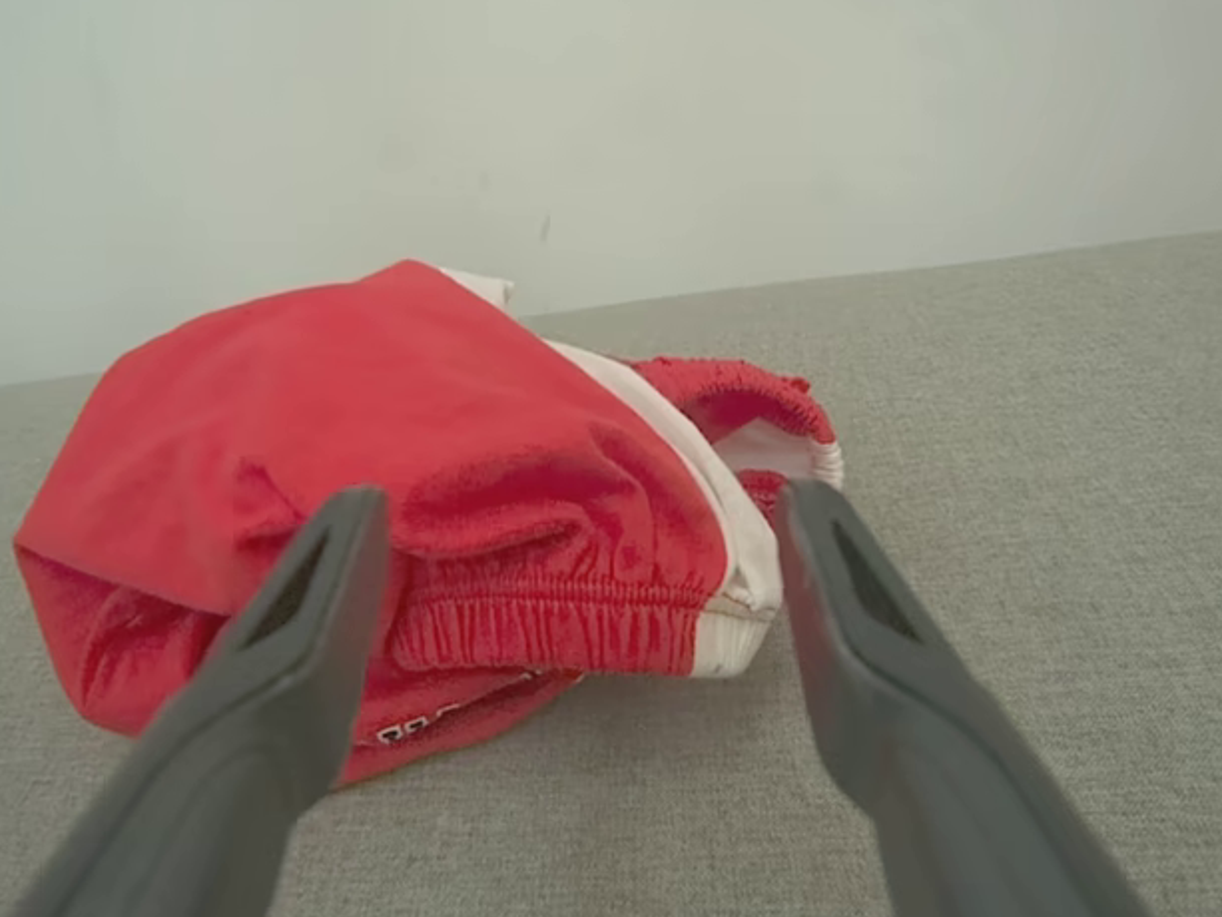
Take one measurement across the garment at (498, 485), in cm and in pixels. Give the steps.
Real size ~ 20.0 cm
Edge pixels: (39, 614), (810, 399)
Size in pixels = sqrt((810 - 39)**2 + (614 - 399)**2) = 800 px
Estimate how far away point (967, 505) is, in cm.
28.3
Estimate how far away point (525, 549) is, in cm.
19.1
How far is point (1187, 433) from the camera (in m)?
0.30
